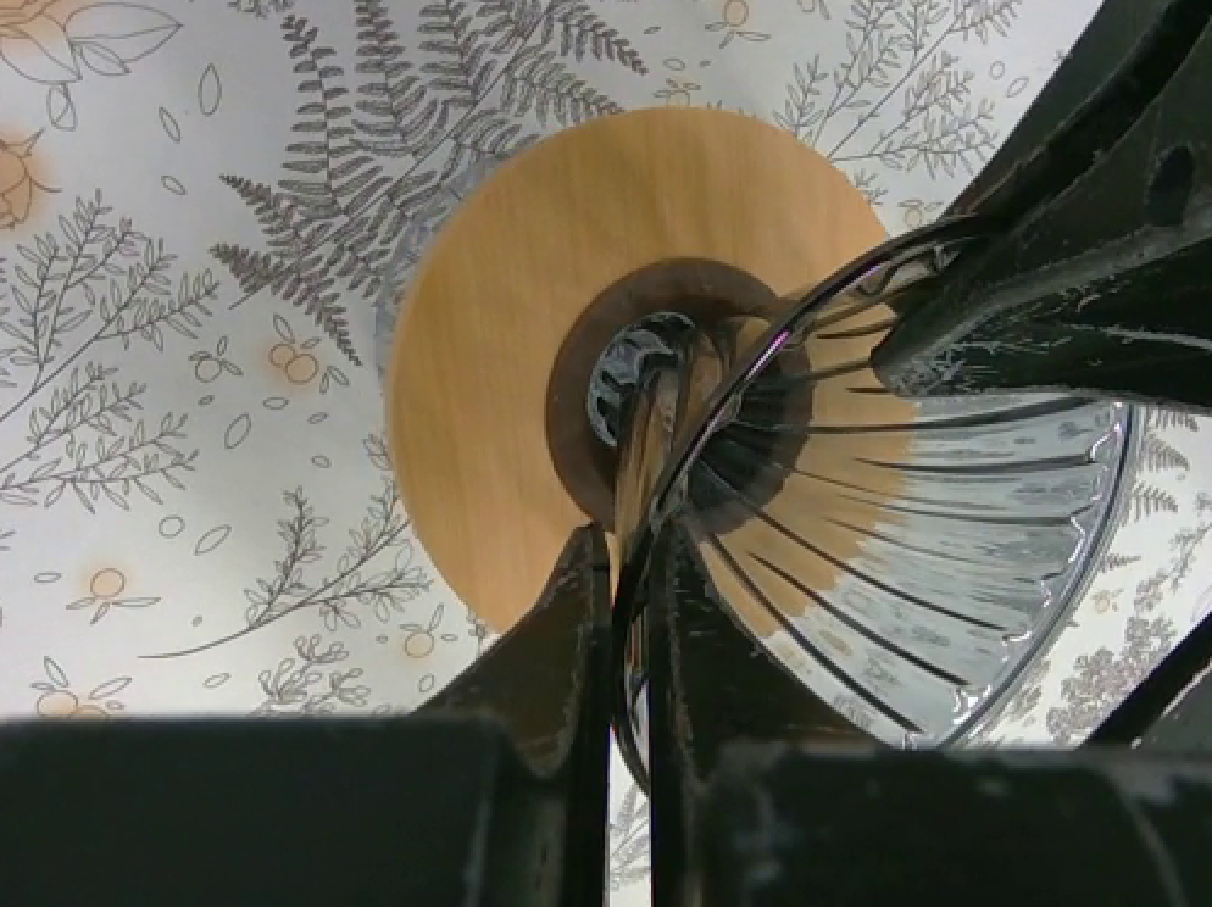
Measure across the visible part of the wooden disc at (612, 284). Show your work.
Physical span ≈ 10.3 cm
Edges: (405, 500), (765, 125)
Span in pixels = √((765 - 405)² + (500 - 125)²) = 520 px
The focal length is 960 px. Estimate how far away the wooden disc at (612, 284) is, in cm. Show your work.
Distance from the camera = focal length · physical span / span in pixels = 960 · 10.3 / 520 = 19.0 cm
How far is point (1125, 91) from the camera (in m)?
0.107
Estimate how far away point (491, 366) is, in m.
0.184
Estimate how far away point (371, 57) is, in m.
0.261
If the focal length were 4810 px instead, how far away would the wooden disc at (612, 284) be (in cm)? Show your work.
Distance from the camera = focal length · physical span / span in pixels = 4810 · 10.3 / 520 = 95.3 cm
